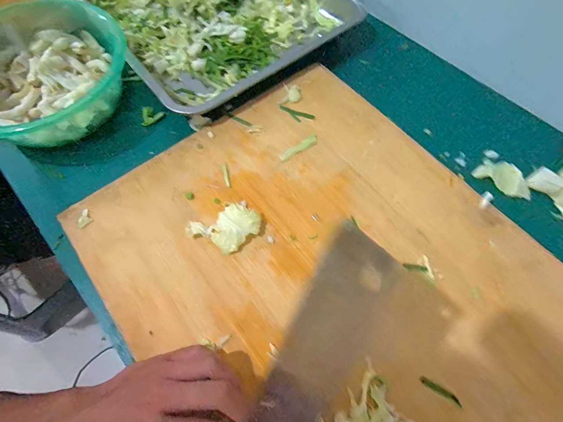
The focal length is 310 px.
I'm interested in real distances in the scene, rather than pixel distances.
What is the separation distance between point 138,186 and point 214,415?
0.846 feet

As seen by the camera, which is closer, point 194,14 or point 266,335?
point 266,335

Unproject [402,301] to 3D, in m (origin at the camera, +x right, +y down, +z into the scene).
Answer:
(0.123, 0.092, 0.323)

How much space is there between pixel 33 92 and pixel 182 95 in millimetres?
187

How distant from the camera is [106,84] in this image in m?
0.362

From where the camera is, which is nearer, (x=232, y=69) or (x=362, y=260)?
(x=362, y=260)

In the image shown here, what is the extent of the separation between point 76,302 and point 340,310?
918 mm

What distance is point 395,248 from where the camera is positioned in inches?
13.71

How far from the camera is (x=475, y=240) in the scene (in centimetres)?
35.7

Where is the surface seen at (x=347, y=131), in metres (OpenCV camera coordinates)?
(0.086, -0.105, 0.410)

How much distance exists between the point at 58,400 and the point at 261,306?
201 mm

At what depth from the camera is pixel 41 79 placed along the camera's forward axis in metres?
0.388

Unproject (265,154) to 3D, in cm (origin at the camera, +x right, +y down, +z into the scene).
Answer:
(-2.2, -7.2, 39.3)

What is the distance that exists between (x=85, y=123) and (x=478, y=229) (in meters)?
0.495

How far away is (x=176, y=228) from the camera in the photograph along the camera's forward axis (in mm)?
353

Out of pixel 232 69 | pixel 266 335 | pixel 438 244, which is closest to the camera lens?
pixel 266 335

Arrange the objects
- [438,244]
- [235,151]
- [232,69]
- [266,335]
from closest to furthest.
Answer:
[266,335] < [438,244] < [235,151] < [232,69]

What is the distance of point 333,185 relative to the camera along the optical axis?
0.379m

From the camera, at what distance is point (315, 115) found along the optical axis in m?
0.419

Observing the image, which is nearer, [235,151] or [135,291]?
[135,291]

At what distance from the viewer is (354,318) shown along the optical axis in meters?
0.319

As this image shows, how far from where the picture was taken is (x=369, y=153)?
39.8 centimetres

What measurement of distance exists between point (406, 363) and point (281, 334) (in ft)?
0.401
